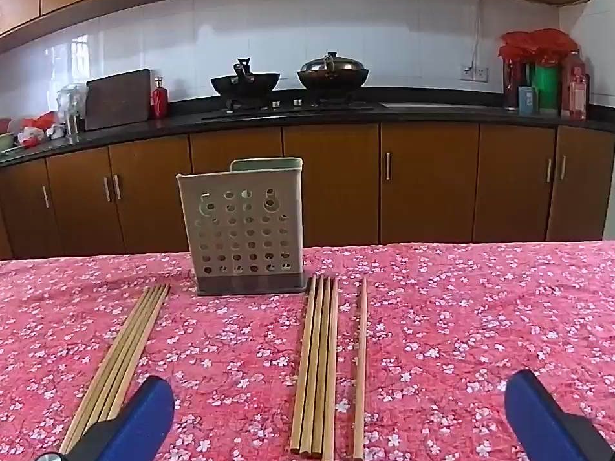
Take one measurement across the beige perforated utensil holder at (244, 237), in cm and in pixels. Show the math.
Actual size ~ 12.9 cm
Edge pixels: (185, 229), (302, 225)
Apparent size = sqrt((302 - 185)**2 + (229 - 225)**2) = 117 px
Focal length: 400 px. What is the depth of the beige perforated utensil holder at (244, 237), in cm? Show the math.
Depth = focal length * actual size / apparent size = 400 * 12.9 / 117 = 44.1 cm
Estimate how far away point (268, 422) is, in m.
0.270
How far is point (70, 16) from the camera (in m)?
1.483
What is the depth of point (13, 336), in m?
0.345
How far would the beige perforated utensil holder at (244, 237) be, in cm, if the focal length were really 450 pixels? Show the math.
Depth = focal length * actual size / apparent size = 450 * 12.9 / 117 = 49.6 cm
